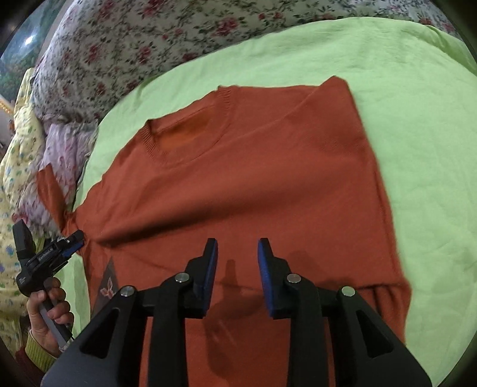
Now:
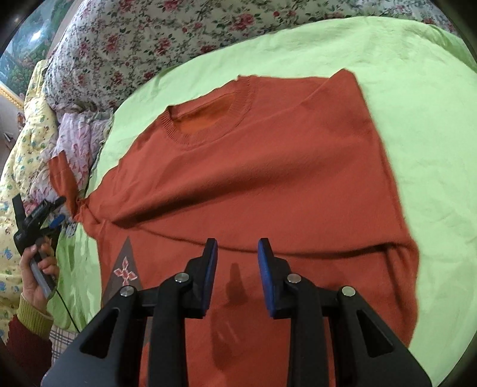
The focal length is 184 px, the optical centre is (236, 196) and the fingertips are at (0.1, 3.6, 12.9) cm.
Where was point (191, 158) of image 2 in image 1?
[169, 177]
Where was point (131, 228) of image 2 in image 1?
[113, 249]
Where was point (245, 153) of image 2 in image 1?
[223, 175]
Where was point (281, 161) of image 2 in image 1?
[263, 185]
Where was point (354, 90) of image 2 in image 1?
[346, 100]
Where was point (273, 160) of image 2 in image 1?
[254, 183]
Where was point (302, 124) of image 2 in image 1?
[287, 140]
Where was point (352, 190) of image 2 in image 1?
[341, 220]
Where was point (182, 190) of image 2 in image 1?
[161, 213]
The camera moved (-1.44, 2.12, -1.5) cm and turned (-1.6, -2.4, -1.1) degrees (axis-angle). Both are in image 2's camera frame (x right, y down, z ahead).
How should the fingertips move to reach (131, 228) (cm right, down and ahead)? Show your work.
Same point in image 1: (113, 249)
Lens distortion: too large to triangulate
Depth ≈ 26.2 cm
Right of the camera ≈ -17.2 cm
Down from the camera ≈ 5.3 cm
Offset = (right, down, depth) - fingertips = (-17.2, 5.3, 26.2) - (0.1, 3.6, 12.9) = (-17.3, 1.7, 13.3) cm
Would the fingertips close on that exact spot? no
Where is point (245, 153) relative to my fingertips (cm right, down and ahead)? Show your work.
Same point in image 1: (223, 175)
Lens distortion: small
With the camera's turn undone = (223, 175) rotated by (1.6, 2.4, 1.1) degrees = (231, 170)
Disparity in y = 170 - 153 = 17 px
Pixels from centre = 170 - 196 = -26 px
Depth = (focal length × move down - pixels from centre × move ahead) / disparity = (184 × 2.12 - (-26) × (-1.5)) / 17 = (390.08 - 39) / 17 = 351.08 / 17 = 20.7 cm
Right of the camera = (x - centre x) × depth / focal length = (245 - 236) × 20.7 / 184 = 1.0 cm
Down from the camera = (y - centre y) × depth / focal length = (153 - 196) × 20.7 / 184 = -4.8 cm
Offset = (right, down, depth) - fingertips = (1.0, -4.8, 20.7) - (0.1, 3.6, 12.9) = (0.9, -8.4, 7.8) cm
Would the fingertips close on that exact spot? no
